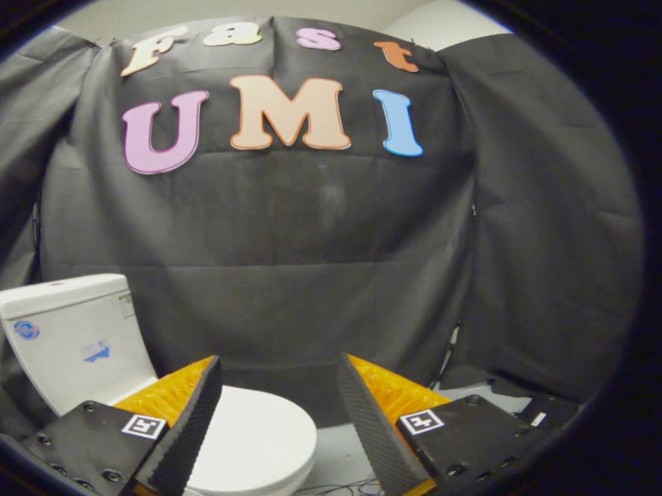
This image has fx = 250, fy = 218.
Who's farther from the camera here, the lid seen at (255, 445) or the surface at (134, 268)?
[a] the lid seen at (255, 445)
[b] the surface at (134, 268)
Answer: b
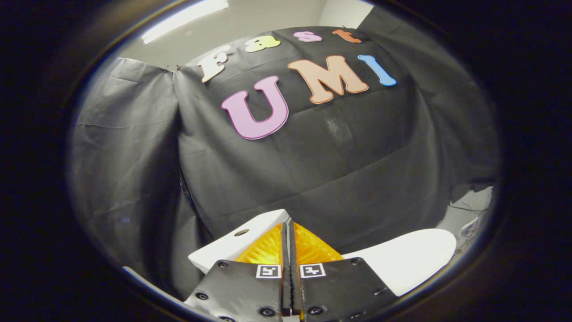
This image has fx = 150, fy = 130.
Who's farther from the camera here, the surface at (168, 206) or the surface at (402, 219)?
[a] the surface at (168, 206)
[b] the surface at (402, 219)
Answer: b
